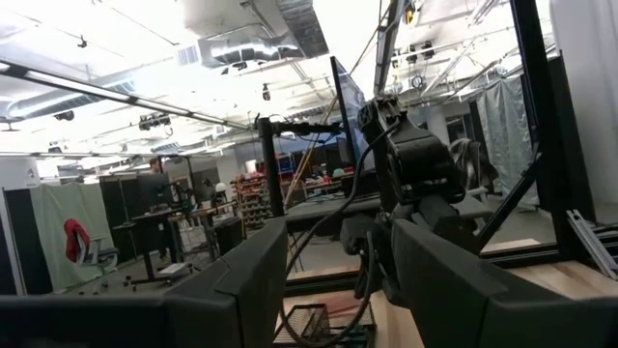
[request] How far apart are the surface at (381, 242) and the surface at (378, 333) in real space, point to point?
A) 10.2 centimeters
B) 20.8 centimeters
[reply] B) 20.8 centimeters
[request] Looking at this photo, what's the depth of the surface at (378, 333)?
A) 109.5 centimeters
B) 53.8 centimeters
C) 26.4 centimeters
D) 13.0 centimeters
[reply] B) 53.8 centimeters
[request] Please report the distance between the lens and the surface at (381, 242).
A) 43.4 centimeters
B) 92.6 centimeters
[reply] A) 43.4 centimeters
